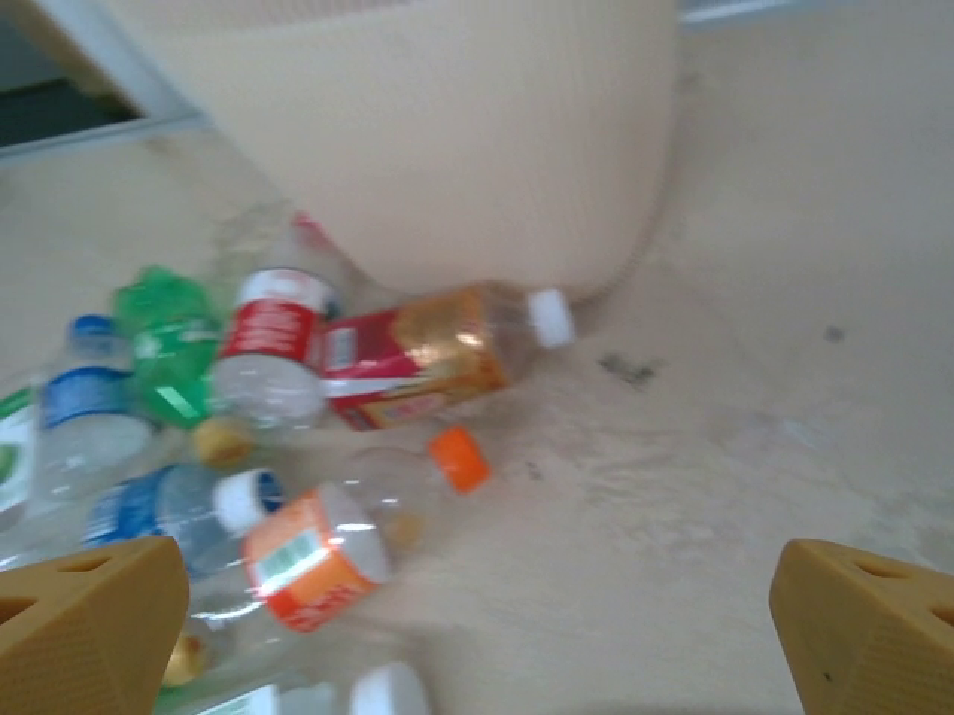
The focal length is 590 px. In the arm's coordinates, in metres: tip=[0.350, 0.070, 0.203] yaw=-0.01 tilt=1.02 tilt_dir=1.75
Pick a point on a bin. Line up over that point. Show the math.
Bin: pixel (447, 134)
Where the gripper would land: (612, 646)
Offset right in the image ≈ -0.030 m
Offset up in the image ≈ 0.172 m
Image right, in the arm's axes = (cos(yaw), sin(yaw)) = (cos(-0.01), sin(-0.01)) = (1.000, -0.010)
Image up, in the arm's axes = (-sin(yaw), cos(yaw)) = (0.010, 1.000)
Move = offset right × image right + offset up × image up = -0.030 × (1.000, -0.010) + 0.172 × (0.010, 1.000) = (-0.028, 0.172) m
Goal = tip + move = (0.350, 0.070) + (-0.028, 0.172) = (0.322, 0.242) m
Length of the move = √((-0.028)² + 0.172²) = 0.174 m
Already lined up (within 0.02 m)? 0.174 ≥ 0.02, so no
